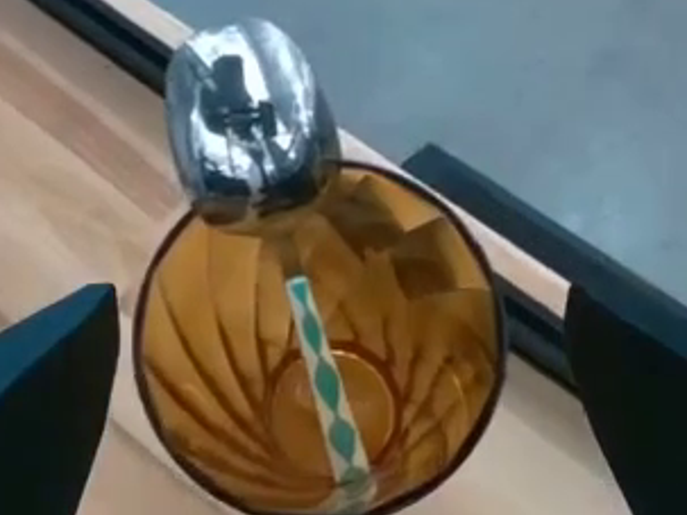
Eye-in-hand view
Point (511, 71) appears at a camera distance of 135 cm.
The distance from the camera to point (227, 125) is 18 cm.
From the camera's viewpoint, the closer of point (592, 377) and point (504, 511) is point (592, 377).
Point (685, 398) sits 9 cm from the camera.
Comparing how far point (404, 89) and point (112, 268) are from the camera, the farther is point (404, 89).
